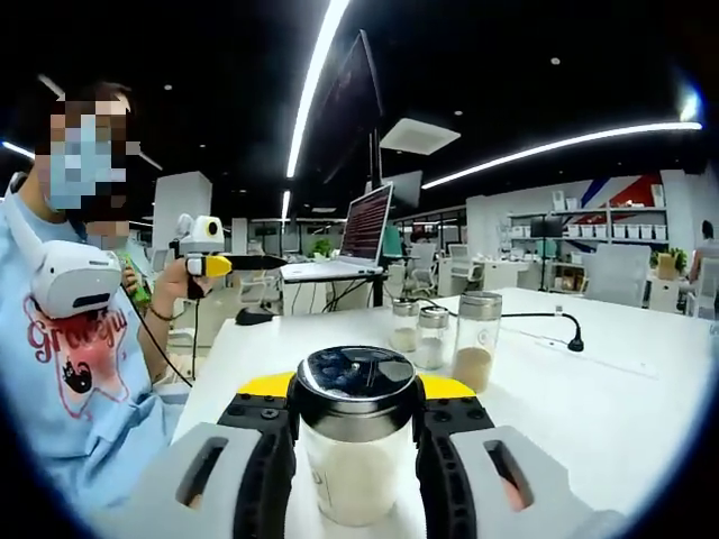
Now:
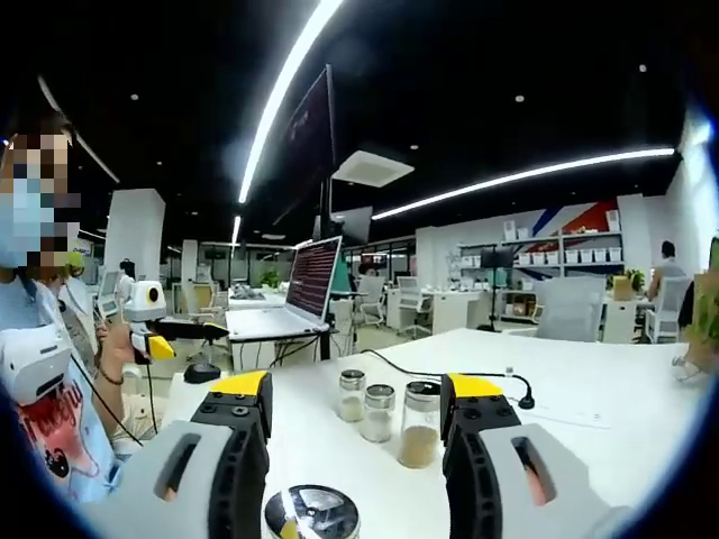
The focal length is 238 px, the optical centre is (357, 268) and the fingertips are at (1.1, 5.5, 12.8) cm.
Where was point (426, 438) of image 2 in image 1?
[480, 360]
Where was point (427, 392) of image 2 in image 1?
[481, 298]
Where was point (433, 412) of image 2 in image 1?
[489, 323]
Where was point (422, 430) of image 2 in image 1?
[476, 353]
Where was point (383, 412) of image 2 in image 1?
[436, 336]
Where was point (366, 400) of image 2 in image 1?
[420, 320]
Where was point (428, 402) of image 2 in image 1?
[486, 306]
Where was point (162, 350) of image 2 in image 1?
[219, 265]
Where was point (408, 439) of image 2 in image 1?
[460, 363]
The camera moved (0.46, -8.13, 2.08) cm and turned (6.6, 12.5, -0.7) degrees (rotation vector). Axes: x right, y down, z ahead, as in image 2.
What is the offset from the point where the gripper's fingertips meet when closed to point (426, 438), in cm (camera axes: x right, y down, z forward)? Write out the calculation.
Match in image 1: (480, 360)
Lens distortion: too large to triangulate
Estimated depth ≈ 23.3 cm
Right of the camera ≈ 8.6 cm
Down from the camera ≈ 21.3 cm
From the fingertips = (right, down, depth) − fingertips = (8.6, 21.3, 23.3) − (1.1, 5.5, 12.8) = (7.5, 15.8, 10.5) cm
Is that point where the fingertips would close? no
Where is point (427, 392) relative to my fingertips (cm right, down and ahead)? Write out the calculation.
Match in image 1: (481, 298)
Lens distortion: too large to triangulate
Estimated depth ≈ 24.4 cm
Right of the camera ≈ 8.2 cm
Down from the camera ≈ 14.6 cm
From the fingertips = (right, down, depth) − fingertips = (8.2, 14.6, 24.4) − (1.1, 5.5, 12.8) = (7.1, 9.1, 11.6) cm
Is that point where the fingertips would close? no
